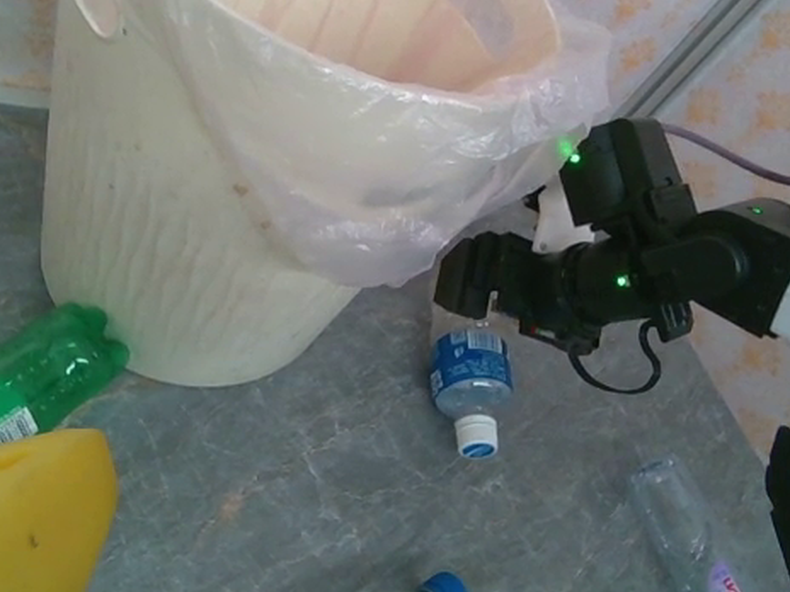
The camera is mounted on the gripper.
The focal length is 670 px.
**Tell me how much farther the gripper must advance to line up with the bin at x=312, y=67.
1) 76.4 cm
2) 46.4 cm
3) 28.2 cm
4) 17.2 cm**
4)

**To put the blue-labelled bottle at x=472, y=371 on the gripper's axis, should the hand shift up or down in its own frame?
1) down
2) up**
1)

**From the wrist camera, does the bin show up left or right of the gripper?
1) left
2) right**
1)

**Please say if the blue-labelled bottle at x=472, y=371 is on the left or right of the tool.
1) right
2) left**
1)

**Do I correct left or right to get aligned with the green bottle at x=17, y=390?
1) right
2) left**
2)

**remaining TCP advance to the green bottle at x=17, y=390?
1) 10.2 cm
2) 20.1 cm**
2)

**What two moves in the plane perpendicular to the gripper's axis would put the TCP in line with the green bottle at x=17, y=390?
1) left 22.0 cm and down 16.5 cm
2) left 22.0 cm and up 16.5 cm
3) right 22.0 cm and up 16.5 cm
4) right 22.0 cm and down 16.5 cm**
1)

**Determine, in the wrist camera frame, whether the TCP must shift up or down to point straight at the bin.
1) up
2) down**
1)

